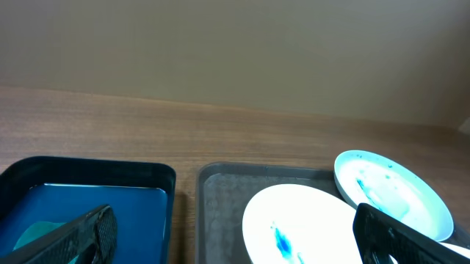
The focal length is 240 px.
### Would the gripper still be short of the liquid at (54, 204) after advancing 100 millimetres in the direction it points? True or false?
True

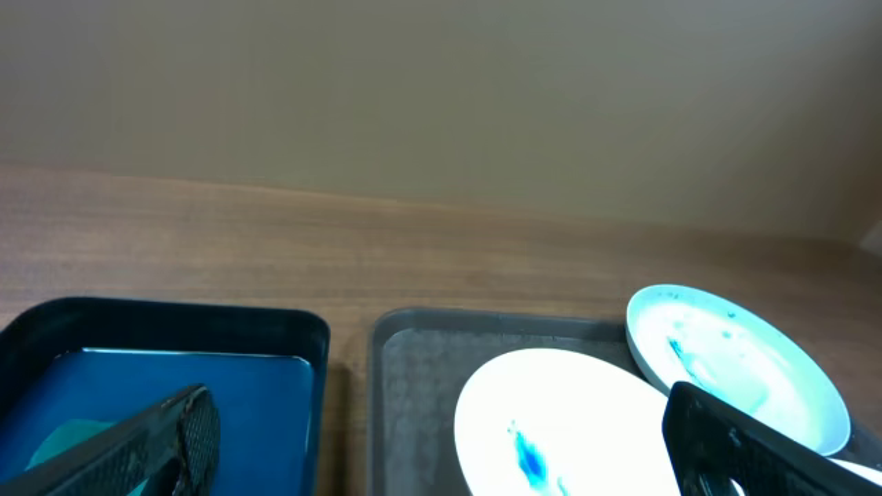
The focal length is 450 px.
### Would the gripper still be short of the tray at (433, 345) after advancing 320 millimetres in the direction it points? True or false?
False

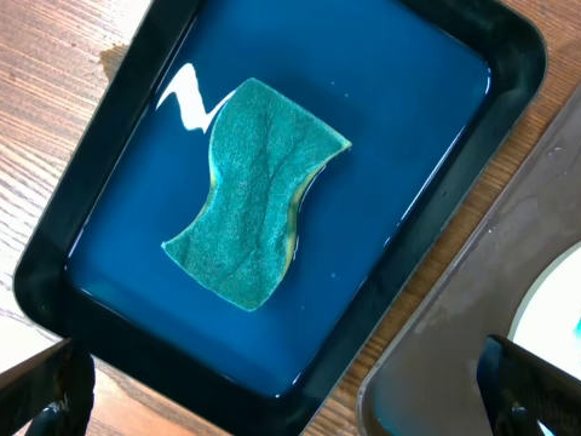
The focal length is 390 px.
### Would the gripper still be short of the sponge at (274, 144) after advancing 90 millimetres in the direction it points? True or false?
True

